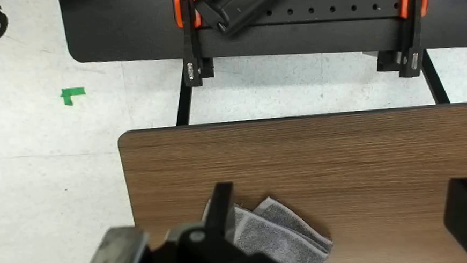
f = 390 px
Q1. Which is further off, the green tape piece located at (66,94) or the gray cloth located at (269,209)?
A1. the green tape piece

